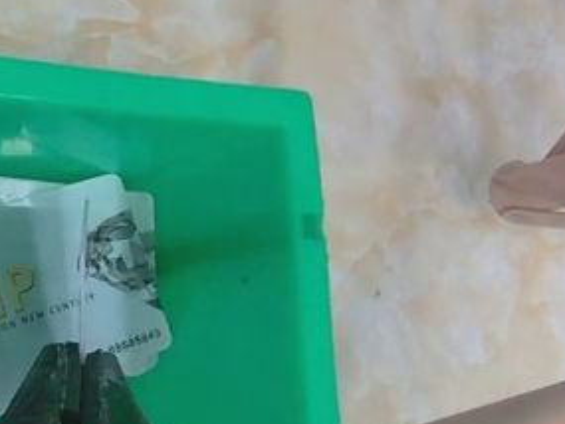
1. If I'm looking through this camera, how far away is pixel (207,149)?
I'd estimate 22.5cm.
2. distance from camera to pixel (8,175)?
Around 22.8cm.
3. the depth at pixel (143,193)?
I'd estimate 25.4cm.
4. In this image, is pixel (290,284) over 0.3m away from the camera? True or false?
false
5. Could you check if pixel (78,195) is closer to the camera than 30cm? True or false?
true
